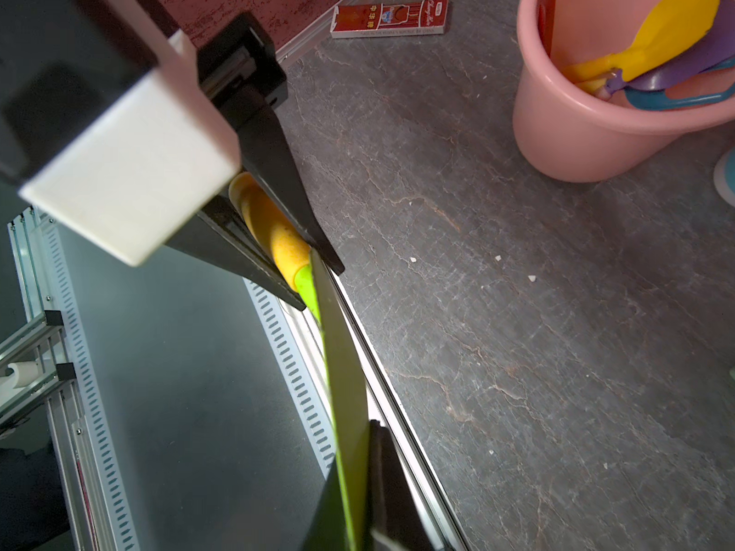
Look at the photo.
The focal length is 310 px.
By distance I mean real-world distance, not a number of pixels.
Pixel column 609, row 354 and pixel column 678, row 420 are 91 mm apart.
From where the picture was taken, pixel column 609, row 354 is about 383 mm away.
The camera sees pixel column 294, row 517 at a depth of 444 mm.
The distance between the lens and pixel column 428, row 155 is 469 mm.
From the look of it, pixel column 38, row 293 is 622 mm from the camera.
